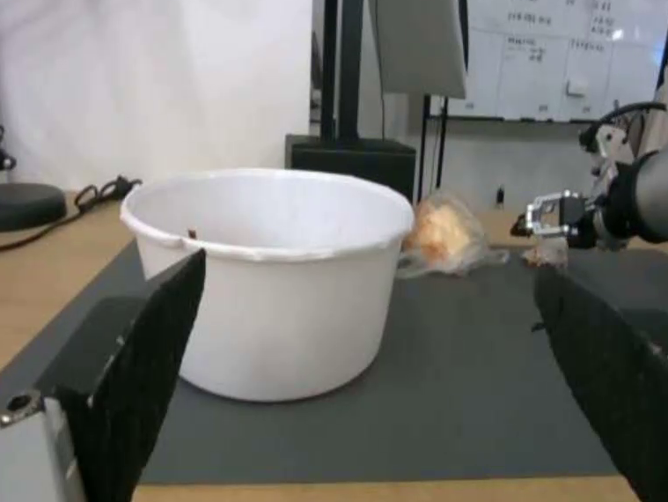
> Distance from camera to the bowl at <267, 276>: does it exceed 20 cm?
Yes
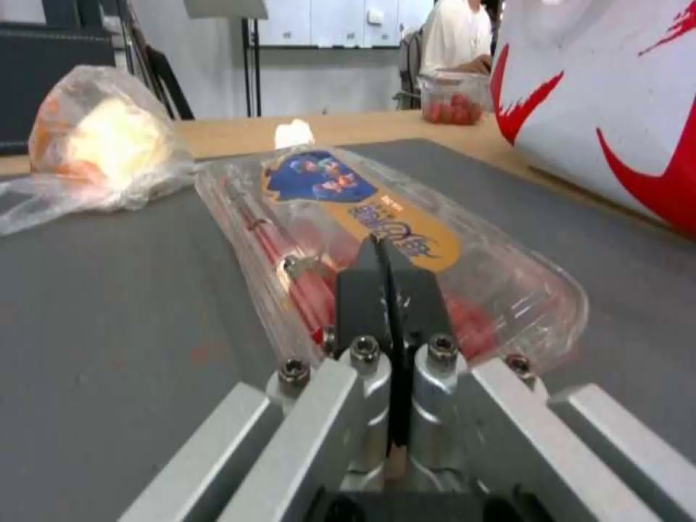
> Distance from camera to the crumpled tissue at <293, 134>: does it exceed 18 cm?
Yes
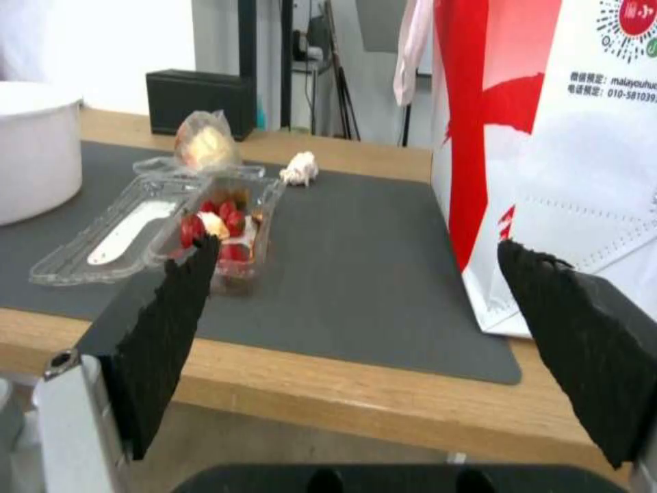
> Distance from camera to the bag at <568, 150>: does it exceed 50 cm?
No
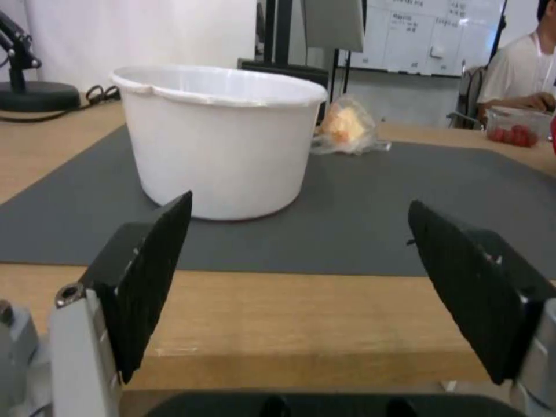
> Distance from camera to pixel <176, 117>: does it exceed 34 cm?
No
